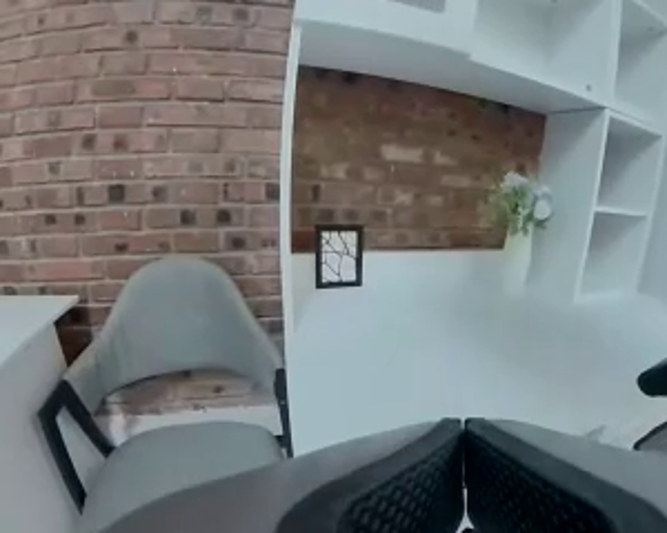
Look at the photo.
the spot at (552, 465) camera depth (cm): 6.3
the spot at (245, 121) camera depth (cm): 77.6
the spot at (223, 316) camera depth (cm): 83.2
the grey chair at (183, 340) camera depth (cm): 84.0
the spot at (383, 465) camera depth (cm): 7.9
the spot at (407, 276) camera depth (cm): 85.8
